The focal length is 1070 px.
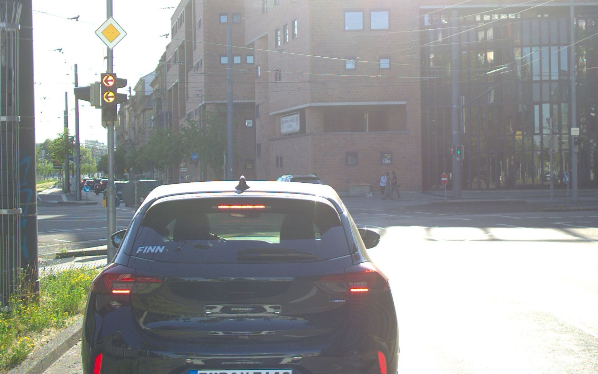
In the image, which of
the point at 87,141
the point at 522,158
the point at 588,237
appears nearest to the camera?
the point at 588,237

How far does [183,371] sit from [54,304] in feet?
21.3

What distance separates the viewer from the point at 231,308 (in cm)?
524

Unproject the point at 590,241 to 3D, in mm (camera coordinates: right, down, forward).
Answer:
(6633, 1308, 24073)

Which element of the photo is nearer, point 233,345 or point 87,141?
point 233,345

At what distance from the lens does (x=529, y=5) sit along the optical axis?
74048mm

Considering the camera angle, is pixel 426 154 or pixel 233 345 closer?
pixel 233 345

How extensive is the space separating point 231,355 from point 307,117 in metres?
73.5

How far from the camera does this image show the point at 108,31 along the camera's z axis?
1809 cm

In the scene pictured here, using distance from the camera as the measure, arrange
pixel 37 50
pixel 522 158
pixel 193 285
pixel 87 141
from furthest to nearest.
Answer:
pixel 87 141 > pixel 522 158 > pixel 37 50 > pixel 193 285

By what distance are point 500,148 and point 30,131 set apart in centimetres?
6704

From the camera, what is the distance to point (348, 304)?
5.40m

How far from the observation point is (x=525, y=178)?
7200 cm

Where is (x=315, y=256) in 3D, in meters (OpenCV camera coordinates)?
(0.09, 0.36, 5.31)

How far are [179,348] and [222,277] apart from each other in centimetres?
41

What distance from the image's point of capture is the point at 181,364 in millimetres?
5321

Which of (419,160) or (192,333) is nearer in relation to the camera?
(192,333)

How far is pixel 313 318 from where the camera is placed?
5243mm

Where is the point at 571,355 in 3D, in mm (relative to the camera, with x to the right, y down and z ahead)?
(2345, 1460, 9104)

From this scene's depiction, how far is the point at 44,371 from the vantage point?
7746mm

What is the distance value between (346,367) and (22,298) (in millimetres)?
5527

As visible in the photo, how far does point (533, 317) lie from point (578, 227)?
18613mm

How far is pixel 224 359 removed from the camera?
17.1 ft
